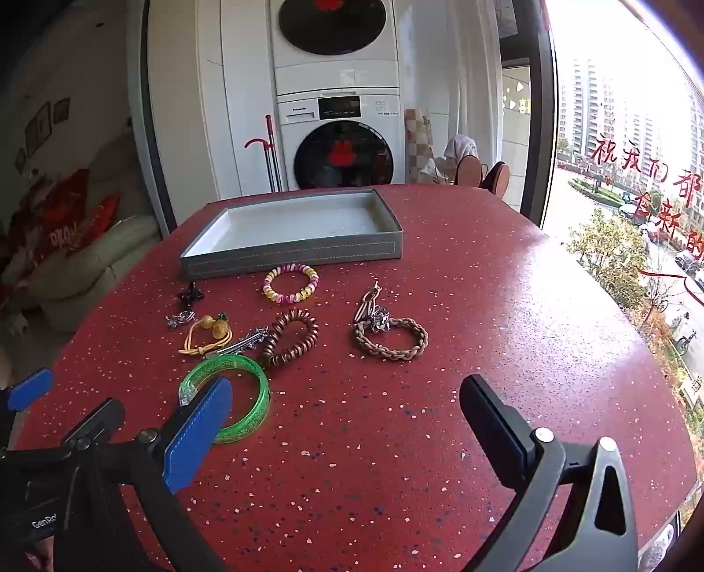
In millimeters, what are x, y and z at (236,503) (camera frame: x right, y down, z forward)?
(-65, 122, 120)

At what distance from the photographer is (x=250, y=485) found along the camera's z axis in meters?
0.131

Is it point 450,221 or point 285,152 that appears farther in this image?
point 285,152

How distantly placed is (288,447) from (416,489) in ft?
0.273

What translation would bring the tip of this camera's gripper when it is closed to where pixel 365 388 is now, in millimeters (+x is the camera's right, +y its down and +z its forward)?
(14, 27, 58)

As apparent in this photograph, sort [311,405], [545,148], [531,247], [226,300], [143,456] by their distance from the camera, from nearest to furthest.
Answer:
[143,456], [311,405], [226,300], [531,247], [545,148]

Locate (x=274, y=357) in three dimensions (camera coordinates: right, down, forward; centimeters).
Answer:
(-5.3, 4.2, 19.6)

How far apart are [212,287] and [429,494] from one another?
0.311 m

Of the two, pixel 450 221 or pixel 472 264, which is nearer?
pixel 472 264

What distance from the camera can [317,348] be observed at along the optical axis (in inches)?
8.70

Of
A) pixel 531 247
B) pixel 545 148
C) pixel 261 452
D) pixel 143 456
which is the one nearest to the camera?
pixel 143 456

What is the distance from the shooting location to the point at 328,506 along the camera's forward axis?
0.121m

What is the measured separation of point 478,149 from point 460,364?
3.913ft

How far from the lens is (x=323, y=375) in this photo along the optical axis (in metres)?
0.199

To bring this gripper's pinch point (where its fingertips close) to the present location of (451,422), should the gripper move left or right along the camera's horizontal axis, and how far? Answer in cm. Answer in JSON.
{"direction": "right", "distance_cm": 7.0}

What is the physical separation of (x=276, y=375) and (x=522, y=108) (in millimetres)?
1537

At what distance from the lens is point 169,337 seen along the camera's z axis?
241 millimetres

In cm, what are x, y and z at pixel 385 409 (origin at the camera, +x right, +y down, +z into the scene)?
(2.8, 7.4, 17.2)

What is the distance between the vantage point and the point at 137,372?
20.2 centimetres

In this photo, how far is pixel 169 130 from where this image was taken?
0.796m

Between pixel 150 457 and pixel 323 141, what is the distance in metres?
1.352

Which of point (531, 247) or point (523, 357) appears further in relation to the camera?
point (531, 247)

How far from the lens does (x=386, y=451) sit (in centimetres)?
14.8

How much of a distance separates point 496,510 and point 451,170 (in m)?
1.165

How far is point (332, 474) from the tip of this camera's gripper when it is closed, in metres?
0.068

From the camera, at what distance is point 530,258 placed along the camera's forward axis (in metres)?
0.317

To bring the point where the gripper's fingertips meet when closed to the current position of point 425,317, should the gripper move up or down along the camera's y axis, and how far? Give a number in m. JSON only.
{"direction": "up", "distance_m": 0.021}
